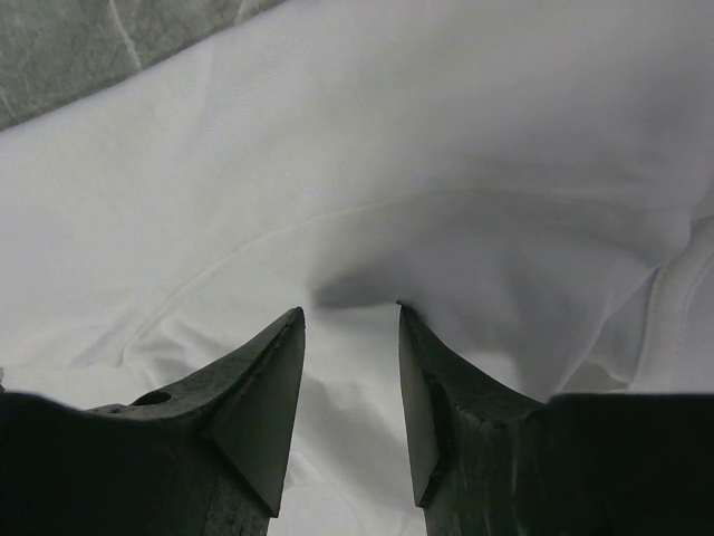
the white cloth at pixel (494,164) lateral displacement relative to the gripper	3.9 cm to the right
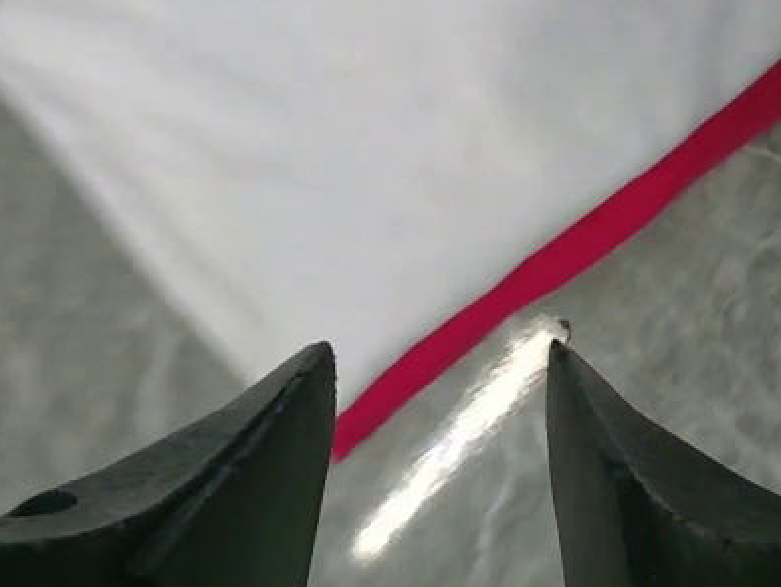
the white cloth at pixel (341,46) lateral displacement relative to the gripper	3.9 cm to the left
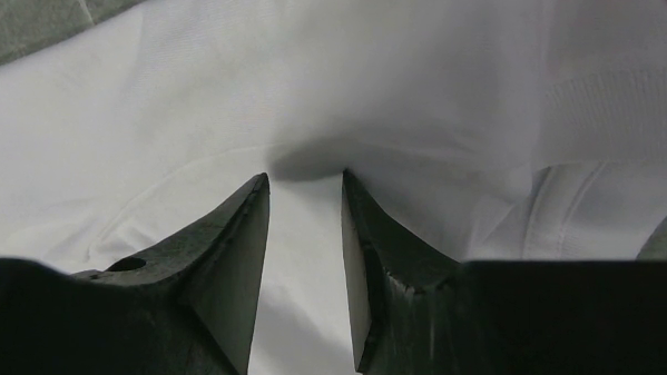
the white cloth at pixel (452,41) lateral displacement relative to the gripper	3.9 cm to the right
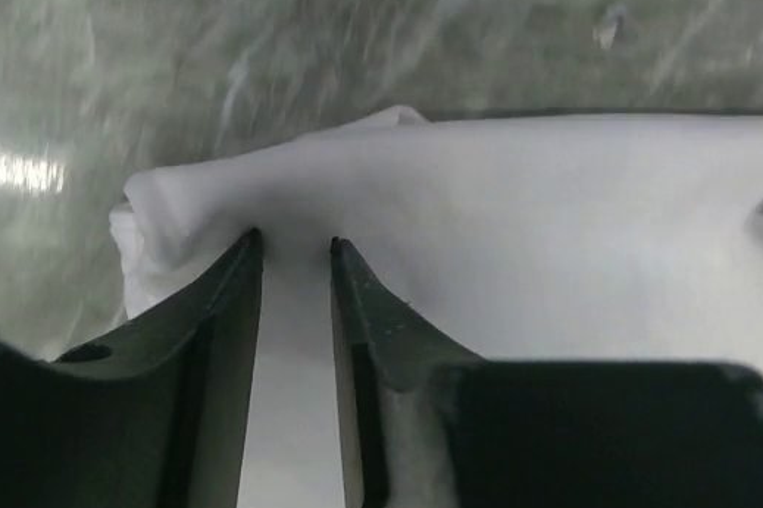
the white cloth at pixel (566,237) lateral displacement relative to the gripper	7.9 cm to the right
